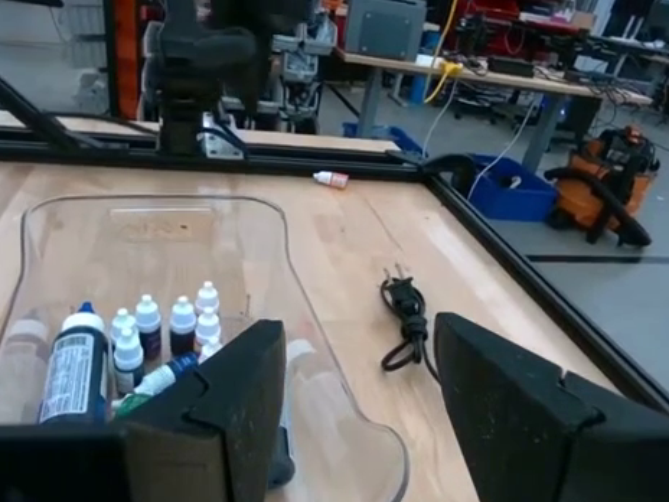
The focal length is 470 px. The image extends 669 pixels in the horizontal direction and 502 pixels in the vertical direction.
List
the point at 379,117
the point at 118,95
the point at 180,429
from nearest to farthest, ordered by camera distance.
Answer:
the point at 180,429, the point at 118,95, the point at 379,117

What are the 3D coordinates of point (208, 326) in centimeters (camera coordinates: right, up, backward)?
(-8.5, -5.1, -31.1)

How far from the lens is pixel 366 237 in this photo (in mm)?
544

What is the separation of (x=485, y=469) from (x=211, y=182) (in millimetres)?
555

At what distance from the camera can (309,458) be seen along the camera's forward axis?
0.940ft

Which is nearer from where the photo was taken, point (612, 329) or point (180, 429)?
point (180, 429)

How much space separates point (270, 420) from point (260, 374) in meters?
0.01

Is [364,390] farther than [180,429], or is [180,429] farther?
[364,390]

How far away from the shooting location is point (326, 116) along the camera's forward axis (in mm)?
3418

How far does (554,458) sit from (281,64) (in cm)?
221.9

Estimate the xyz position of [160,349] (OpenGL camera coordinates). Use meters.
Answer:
(-0.126, -0.072, -0.333)

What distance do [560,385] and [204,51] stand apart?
18.30 inches

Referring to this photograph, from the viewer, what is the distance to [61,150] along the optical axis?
0.55 metres

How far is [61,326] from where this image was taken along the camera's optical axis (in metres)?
0.33

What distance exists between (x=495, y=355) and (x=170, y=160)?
579 millimetres

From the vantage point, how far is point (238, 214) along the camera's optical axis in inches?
21.05

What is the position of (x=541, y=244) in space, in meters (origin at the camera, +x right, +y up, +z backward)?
(1.112, 0.035, -2.556)

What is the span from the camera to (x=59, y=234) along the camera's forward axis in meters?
0.43

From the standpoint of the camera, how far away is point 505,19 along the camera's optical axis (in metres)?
3.52

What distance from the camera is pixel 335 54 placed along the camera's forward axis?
2.16 m

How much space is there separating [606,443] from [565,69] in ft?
11.40

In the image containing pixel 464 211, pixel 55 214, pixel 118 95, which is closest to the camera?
pixel 55 214

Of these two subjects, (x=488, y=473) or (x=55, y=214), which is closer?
(x=488, y=473)
